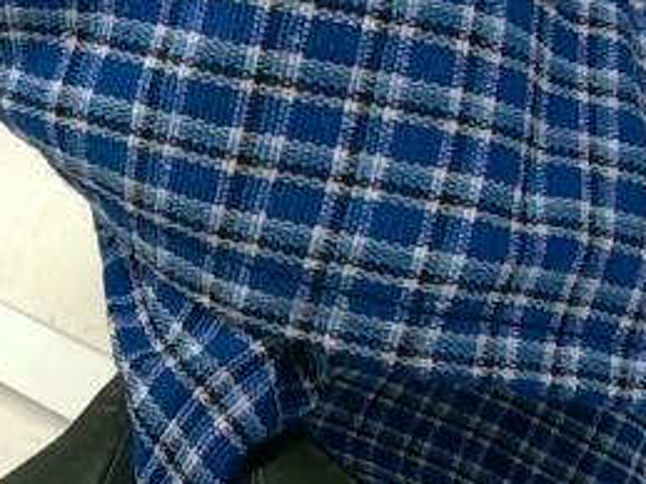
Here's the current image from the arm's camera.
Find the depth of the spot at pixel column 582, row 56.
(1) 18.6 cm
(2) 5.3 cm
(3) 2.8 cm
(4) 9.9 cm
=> 4
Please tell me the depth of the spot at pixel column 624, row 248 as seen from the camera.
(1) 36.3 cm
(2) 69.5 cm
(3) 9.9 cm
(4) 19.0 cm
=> 3
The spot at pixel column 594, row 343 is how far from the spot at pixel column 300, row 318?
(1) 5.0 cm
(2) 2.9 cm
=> 2
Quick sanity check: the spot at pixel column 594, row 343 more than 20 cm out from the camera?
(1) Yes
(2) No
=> 2
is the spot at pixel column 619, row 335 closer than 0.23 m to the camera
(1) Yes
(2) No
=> 1
